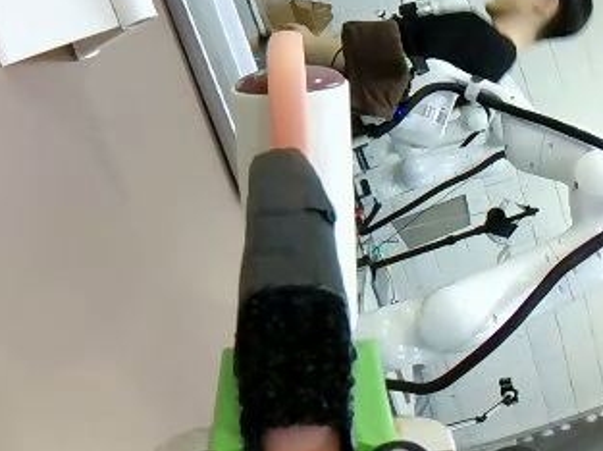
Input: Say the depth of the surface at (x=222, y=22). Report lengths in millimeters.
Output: 1108
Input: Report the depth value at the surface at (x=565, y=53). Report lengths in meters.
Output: 3.707
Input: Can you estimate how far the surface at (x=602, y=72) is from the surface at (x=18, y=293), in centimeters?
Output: 391.0
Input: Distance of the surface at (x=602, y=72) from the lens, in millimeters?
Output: 3674
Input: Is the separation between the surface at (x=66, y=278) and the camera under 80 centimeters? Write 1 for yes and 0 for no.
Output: 1
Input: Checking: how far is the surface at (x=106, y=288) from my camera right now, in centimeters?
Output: 47.8
